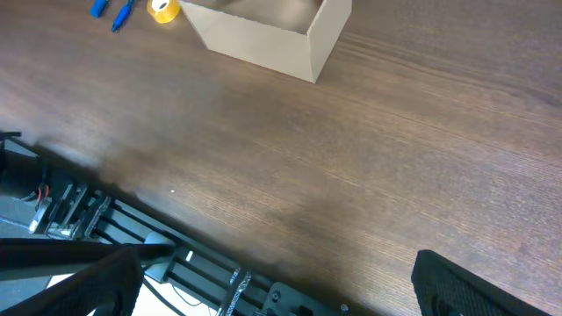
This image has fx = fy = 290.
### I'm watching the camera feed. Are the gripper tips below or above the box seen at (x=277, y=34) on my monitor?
below

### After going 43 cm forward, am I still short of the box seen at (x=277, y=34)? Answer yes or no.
no

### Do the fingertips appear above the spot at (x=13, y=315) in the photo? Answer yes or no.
yes

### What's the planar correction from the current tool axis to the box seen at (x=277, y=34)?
left: 0.3 cm / up: 6.3 cm

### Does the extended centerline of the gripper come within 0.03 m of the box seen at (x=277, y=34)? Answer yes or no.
no

